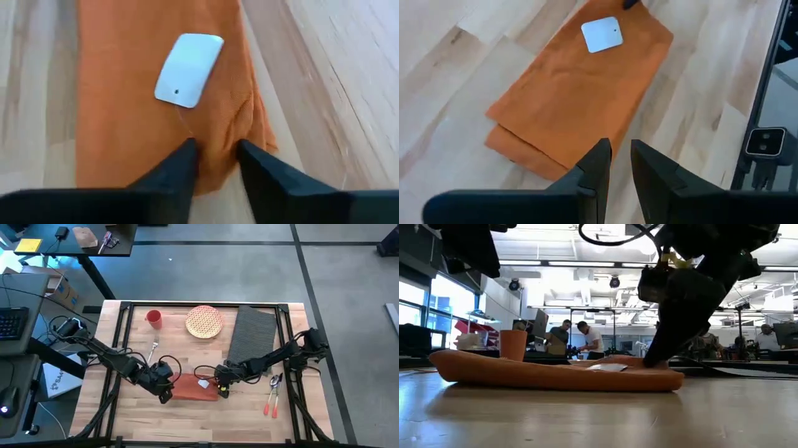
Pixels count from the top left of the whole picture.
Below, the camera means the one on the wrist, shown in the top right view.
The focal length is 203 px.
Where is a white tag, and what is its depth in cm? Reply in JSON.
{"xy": [602, 33], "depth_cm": 24.7}
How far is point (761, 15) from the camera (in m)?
0.378
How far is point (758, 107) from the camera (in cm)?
33.0
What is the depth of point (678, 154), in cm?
26.9
